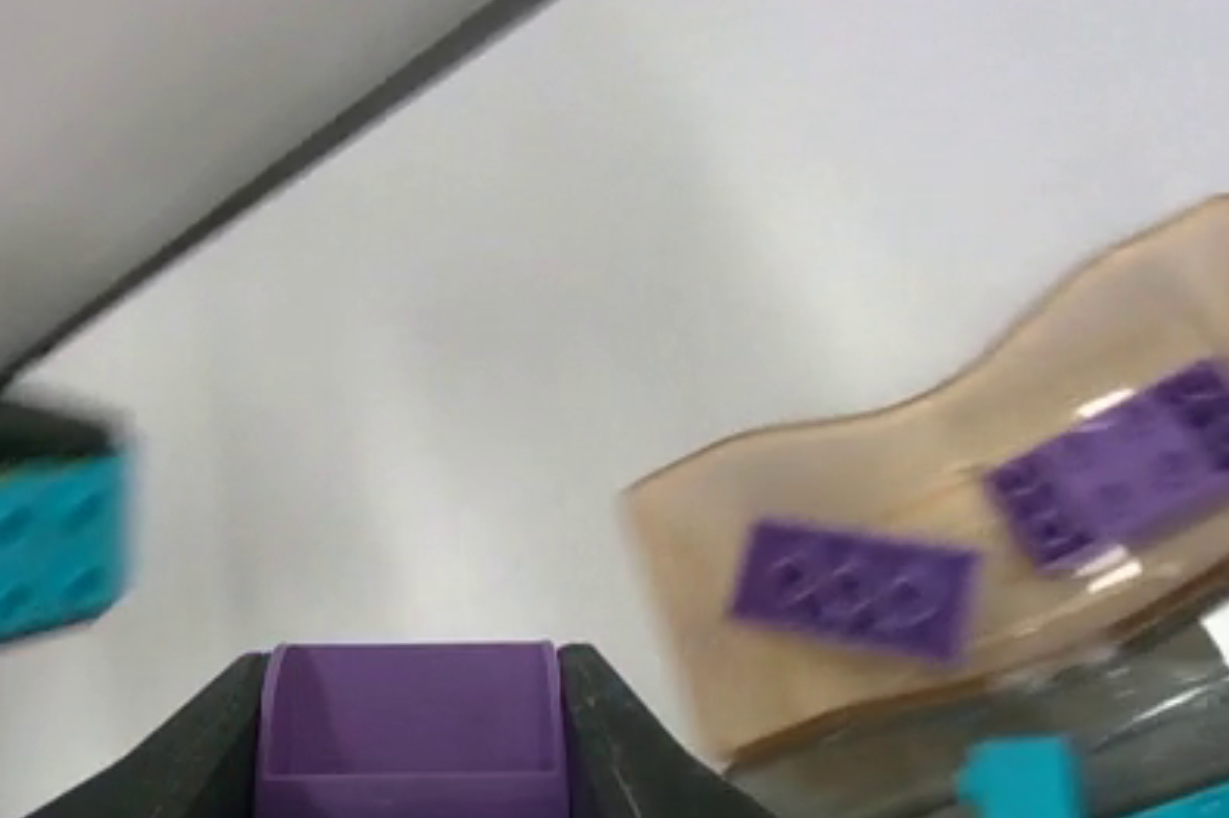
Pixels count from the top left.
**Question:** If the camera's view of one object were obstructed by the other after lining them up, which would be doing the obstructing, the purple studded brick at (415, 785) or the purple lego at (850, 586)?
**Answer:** the purple studded brick

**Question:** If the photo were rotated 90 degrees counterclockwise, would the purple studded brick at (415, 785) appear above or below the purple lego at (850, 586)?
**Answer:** below

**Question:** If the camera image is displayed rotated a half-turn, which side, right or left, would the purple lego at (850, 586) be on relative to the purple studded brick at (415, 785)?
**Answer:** left

